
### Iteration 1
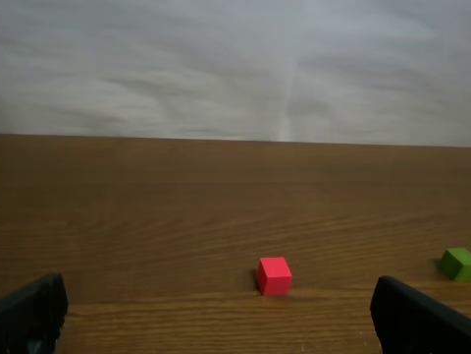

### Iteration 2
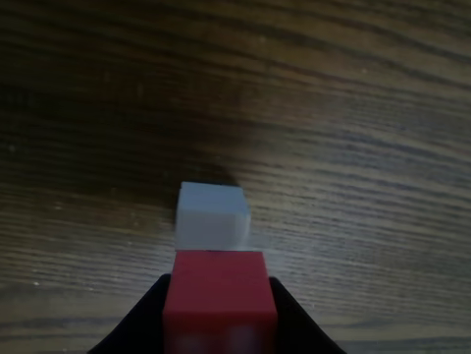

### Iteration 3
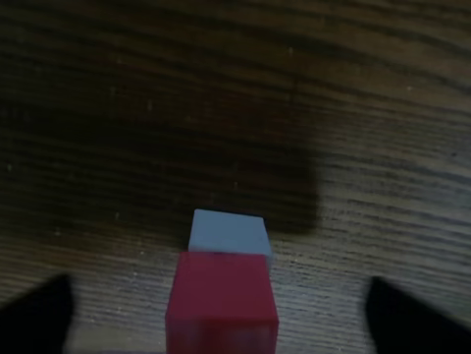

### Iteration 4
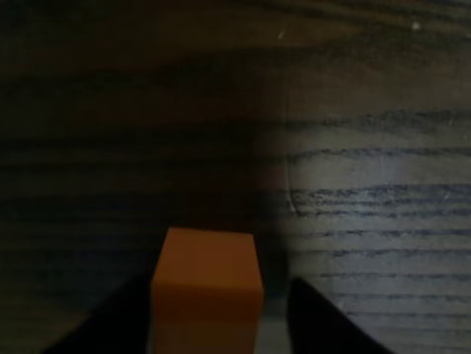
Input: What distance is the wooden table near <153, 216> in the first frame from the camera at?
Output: 40.8 centimetres
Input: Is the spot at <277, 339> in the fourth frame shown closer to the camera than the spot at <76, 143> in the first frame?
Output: yep
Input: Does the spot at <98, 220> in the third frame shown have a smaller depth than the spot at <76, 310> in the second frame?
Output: yep
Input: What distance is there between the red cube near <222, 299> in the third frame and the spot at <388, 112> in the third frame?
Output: 8.2 centimetres
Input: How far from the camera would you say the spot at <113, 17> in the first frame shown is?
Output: 49.9 centimetres
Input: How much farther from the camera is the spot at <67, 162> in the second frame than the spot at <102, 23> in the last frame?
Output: 4.8 centimetres
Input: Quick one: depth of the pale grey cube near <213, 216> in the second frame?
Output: 11.2 centimetres
